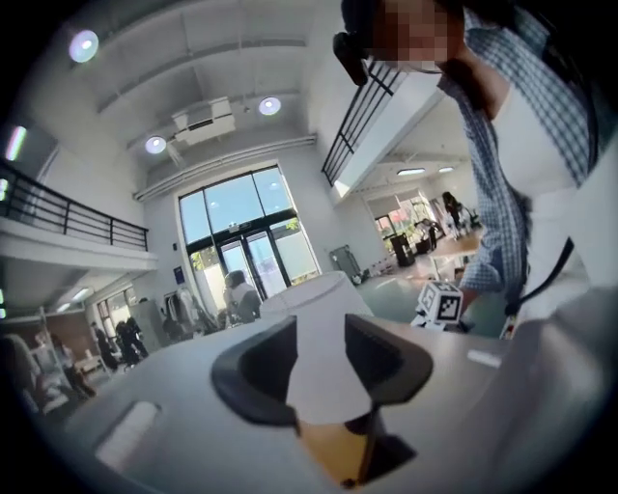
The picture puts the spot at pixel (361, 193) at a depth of 439 cm.
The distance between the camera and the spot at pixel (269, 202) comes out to 398 cm.
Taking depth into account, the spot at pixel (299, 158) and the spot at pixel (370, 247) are 344 cm apart.
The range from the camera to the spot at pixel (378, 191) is 456 cm.
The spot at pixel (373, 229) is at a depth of 432 cm.
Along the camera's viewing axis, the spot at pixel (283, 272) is 389 cm out.
